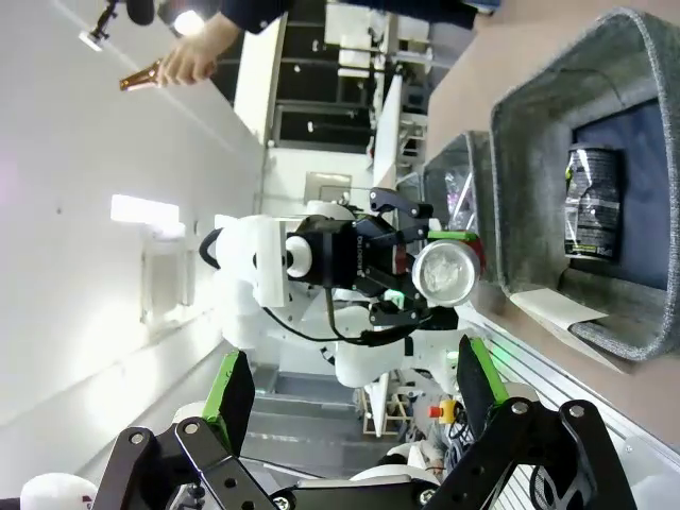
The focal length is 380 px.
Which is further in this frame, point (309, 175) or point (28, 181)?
point (309, 175)

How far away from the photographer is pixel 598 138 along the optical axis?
33.3 cm

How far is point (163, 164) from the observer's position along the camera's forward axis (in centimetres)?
300.2

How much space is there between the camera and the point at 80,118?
1.796 m

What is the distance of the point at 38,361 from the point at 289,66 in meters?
5.271

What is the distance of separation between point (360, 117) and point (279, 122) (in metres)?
1.327

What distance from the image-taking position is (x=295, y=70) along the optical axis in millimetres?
5411

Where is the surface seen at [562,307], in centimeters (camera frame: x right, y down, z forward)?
(20.1, 4.0, 30.8)

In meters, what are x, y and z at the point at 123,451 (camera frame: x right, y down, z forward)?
(-0.060, 0.052, 0.086)

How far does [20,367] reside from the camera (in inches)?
54.66

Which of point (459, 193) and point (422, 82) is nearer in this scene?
point (459, 193)

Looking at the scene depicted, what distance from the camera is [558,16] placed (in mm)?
389

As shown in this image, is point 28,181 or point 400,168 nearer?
point 28,181

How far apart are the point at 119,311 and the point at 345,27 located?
411.4 centimetres

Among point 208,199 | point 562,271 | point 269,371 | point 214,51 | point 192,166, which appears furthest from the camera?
point 269,371

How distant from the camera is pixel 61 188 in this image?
1.722m

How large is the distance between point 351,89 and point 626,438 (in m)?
6.140

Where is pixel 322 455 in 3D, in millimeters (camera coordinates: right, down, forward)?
(-209, 2248, 4135)

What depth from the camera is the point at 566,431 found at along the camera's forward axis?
86mm

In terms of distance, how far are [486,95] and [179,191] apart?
3.244 m

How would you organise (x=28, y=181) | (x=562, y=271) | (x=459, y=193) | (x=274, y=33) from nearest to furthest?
(x=562, y=271), (x=459, y=193), (x=28, y=181), (x=274, y=33)

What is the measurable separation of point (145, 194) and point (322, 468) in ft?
11.021

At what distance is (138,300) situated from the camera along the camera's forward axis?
270.8 centimetres
